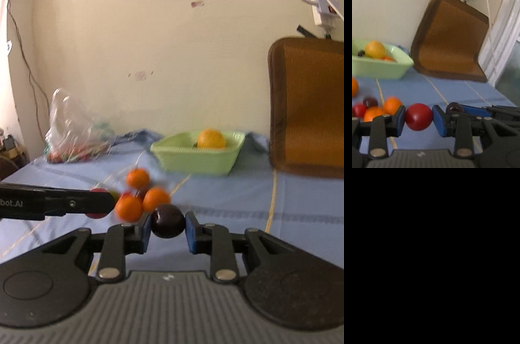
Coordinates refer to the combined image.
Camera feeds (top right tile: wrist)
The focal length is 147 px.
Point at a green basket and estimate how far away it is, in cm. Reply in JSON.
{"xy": [378, 69], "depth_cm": 31.8}
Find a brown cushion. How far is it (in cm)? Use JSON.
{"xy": [449, 38], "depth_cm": 55.6}
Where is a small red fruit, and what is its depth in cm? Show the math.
Pixel: (419, 113)
Endpoints: (419, 103), (419, 131)
Span in the image = 131 - 103 = 28 px
True span ≈ 2.9 cm
Depth = focal length · true span / span in the image = 147 · 2.9 / 28 = 15.2 cm
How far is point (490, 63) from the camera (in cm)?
70.8
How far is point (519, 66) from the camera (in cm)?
55.5
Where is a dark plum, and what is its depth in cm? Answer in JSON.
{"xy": [370, 102], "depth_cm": 22.2}
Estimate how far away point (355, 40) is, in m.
0.411
